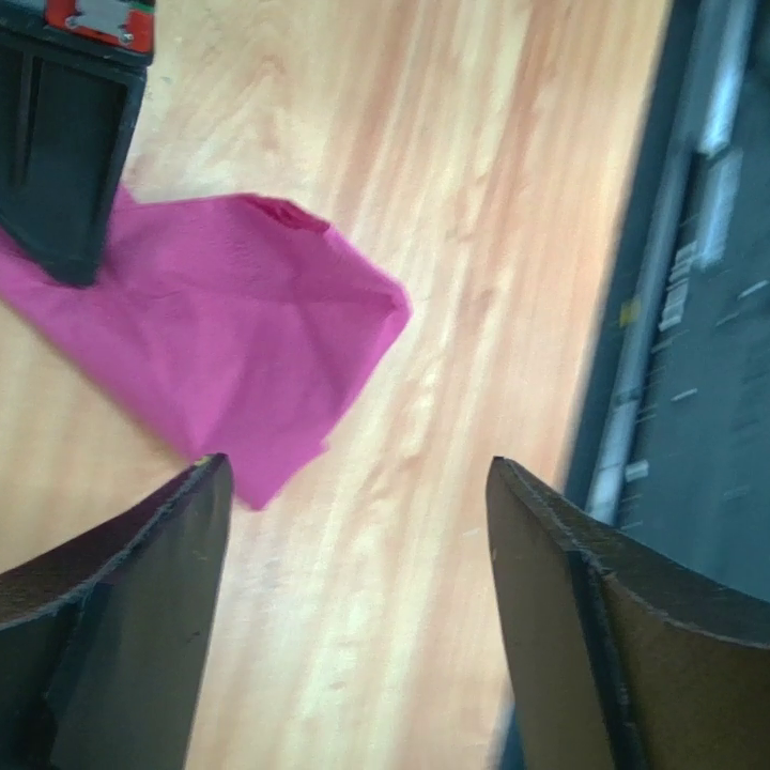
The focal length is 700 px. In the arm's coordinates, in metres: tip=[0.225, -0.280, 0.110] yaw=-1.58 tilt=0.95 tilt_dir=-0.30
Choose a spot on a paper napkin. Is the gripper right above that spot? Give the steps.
Paper napkin: pixel (224, 329)
Going straight down, the gripper lands at: (264, 452)
Offset right in the picture ≈ -0.014 m
Offset up in the picture ≈ 0.040 m
Picture right, in the arm's axes = (cos(yaw), sin(yaw)) = (cos(-1.58), sin(-1.58)) = (-0.009, -1.000)
Picture up, in the arm's axes = (-sin(yaw), cos(yaw)) = (1.000, -0.009)
Move = offset right × picture right + offset up × picture up = -0.014 × (-0.009, -1.000) + 0.040 × (1.000, -0.009) = (0.040, 0.014) m
Goal = tip + move = (0.225, -0.280) + (0.040, 0.014) = (0.265, -0.266) m
Distance to move = √(0.040² + 0.014²) = 0.042 m
Lined up (within 0.02 m)? 0.042 ≥ 0.02, so no
